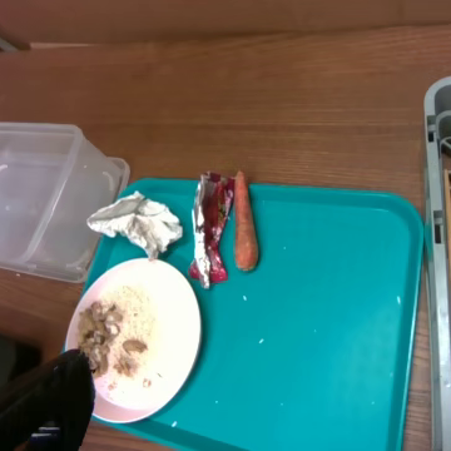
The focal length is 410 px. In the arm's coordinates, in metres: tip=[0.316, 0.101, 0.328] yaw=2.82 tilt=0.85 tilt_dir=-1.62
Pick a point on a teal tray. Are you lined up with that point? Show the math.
Teal tray: pixel (297, 382)
Spot straight below the gripper: (384, 382)
Offset right in the picture ≈ -0.087 m
Offset up in the picture ≈ -0.001 m
Picture right, in the arm's axes = (cos(yaw), sin(yaw)) = (cos(2.82), sin(2.82)) = (-0.949, 0.316)
Picture up, in the arm's axes = (-sin(yaw), cos(yaw)) = (-0.316, -0.949)
Move = offset right × picture right + offset up × picture up = -0.087 × (-0.949, 0.316) + (-0.001) × (-0.316, -0.949) = (0.083, -0.027) m
Target = tip + move = (0.316, 0.101) + (0.083, -0.027) = (0.399, 0.074) m
Distance to move = √(0.083² + (-0.027)²) = 0.087 m
Lined up (within 0.02 m)? 0.087 ≥ 0.02, so no
